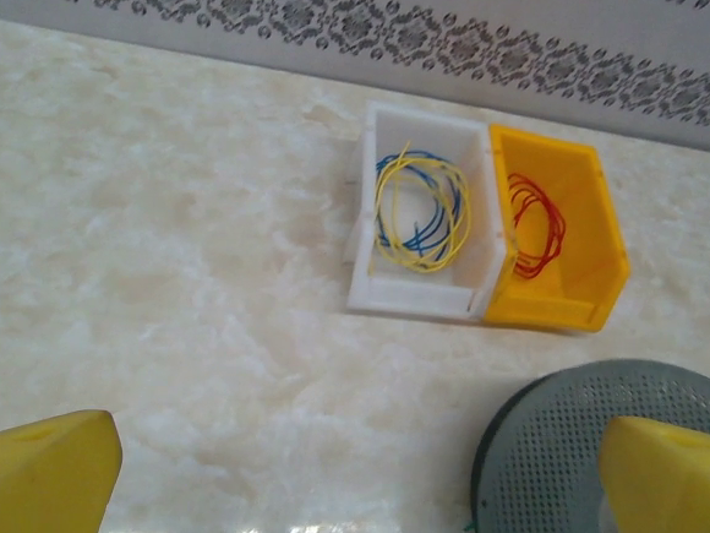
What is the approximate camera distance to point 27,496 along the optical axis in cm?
7.2

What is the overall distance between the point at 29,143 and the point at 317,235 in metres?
0.26

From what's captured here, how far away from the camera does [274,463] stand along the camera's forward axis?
354 millimetres

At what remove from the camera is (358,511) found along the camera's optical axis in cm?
35.3

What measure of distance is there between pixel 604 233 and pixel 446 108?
233mm

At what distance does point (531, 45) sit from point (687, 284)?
0.32 metres

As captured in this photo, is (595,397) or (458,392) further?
(458,392)

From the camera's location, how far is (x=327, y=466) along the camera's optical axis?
36.2 centimetres

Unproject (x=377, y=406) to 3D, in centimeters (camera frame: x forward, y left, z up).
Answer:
(39.2, -1.8, -11.3)

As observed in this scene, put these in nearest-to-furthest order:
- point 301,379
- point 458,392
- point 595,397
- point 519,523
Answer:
point 519,523 → point 595,397 → point 301,379 → point 458,392

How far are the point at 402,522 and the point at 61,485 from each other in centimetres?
32.9

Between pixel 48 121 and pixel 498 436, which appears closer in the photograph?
pixel 498 436

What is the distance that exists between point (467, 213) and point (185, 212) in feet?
0.83

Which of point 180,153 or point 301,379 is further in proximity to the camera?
point 180,153

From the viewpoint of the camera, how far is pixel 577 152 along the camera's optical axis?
47.4 centimetres

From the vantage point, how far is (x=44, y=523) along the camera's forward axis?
76 millimetres

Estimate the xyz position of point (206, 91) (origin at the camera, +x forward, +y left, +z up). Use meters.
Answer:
(0.489, 0.152, 0.179)

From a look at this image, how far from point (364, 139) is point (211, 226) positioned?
0.15m

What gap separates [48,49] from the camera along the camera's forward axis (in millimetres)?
463

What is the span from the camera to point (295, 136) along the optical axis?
49.2cm

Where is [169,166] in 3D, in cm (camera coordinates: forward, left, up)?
(44.1, 17.0, 9.2)

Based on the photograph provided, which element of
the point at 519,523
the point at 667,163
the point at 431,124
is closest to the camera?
the point at 519,523

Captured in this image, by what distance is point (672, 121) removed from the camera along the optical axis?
0.62 metres
